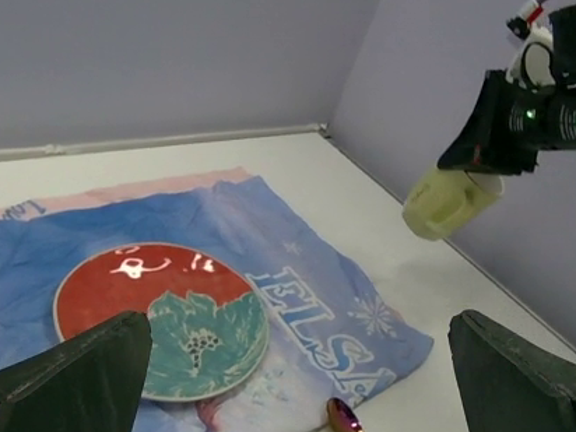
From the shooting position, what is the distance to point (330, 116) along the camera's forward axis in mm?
1130

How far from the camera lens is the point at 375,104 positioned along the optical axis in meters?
1.048

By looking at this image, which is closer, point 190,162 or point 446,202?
point 446,202

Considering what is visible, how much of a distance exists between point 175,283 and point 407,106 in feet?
1.884

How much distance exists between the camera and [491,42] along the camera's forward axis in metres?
0.857

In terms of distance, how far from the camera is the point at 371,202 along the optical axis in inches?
36.75

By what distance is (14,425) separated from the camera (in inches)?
3.40

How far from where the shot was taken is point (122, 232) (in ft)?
2.186

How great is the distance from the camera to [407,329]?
0.687m

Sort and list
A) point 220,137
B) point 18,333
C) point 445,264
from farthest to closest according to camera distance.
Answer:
point 220,137, point 445,264, point 18,333

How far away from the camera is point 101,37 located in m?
0.738

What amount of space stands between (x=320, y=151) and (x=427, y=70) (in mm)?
235

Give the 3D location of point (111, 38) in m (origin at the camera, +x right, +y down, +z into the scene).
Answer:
(-0.231, -0.231, 0.747)

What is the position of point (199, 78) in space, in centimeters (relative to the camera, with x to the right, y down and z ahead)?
(-13.7, -21.1, 87.6)

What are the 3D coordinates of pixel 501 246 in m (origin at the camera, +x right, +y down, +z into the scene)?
(0.357, 0.051, 0.894)

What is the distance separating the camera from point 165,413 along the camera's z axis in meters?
0.488

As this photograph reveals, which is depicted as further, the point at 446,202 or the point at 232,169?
the point at 232,169

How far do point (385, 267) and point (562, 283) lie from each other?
0.293 metres

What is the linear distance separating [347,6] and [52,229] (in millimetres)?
626

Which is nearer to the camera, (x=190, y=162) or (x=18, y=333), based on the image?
(x=18, y=333)

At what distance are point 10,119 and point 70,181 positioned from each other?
0.109 m

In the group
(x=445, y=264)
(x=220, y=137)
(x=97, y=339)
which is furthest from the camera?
(x=220, y=137)

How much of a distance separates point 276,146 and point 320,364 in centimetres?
48.8
